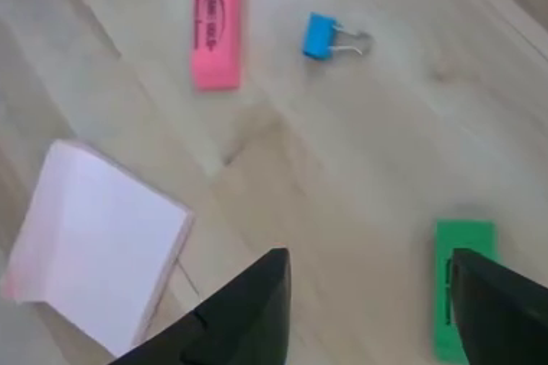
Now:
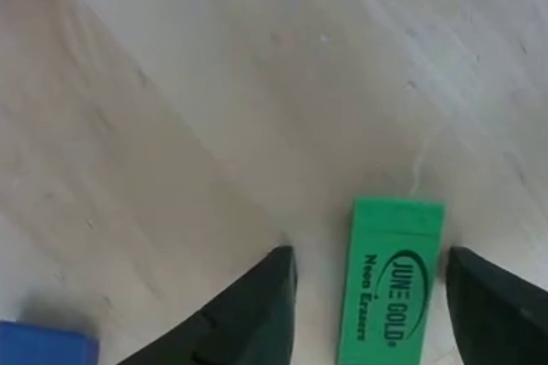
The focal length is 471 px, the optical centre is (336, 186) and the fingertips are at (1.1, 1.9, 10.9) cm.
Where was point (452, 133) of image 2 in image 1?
[499, 180]
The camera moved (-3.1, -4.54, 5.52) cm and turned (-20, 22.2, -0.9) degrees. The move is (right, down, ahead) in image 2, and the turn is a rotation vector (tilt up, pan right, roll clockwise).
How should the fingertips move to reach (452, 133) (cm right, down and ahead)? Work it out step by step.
Same point in image 1: (499, 180)
Lens distortion: small
With the camera's turn undone = (499, 180) rotated by (20, -22.2, 0.9) degrees = (314, 12)
Shift in x = 314 − 452 = -138 px
Pixels from centre = 314 − 336 = -22 px
Depth = (focal length × move right − pixels from centre × move ahead) / shift = (471 × (-3.1) − (-22) × 5.52) / (-138) = (-1460.1 − (-121.44)) / (-138) = -1338.66 / (-138) = 9.7 cm
Right of the camera = (x − centre x) × depth / focal length = (452 − 336) × 9.7 / 471 = 2.4 cm
Down from the camera = (y − centre y) × depth / focal length = (133 − 186) × 9.7 / 471 = -1.1 cm
From the fingertips = (right, down, depth) − fingertips = (2.4, -1.1, 9.7) − (1.1, 1.9, 10.9) = (1.3, -3.0, -1.2) cm
Between the fingers? no
